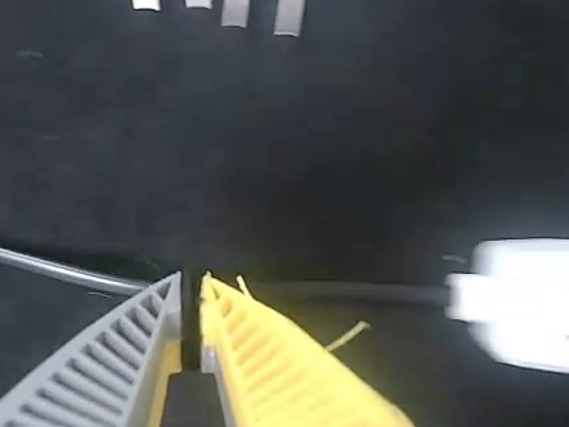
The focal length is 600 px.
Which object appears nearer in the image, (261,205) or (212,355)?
(212,355)

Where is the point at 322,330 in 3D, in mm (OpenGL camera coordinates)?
(10, -30, -157)

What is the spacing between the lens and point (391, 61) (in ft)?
0.494

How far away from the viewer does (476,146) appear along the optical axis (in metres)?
0.154

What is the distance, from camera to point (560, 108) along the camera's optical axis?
0.154m

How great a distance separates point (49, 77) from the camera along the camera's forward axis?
14.6cm

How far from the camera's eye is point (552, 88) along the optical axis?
6.05 inches

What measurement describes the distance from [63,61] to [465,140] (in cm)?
10.2

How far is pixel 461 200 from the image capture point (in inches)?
6.11

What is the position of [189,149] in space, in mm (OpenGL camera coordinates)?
(-24, 16, -150)

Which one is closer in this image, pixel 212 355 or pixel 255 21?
pixel 212 355

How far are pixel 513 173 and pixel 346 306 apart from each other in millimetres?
54

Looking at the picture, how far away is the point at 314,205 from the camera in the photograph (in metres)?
0.153

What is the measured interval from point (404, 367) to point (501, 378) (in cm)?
2.5

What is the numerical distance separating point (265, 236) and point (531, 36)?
82 mm

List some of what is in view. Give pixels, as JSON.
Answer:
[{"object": "dark cable", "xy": [40, 266]}]

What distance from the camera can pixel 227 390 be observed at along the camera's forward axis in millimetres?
96
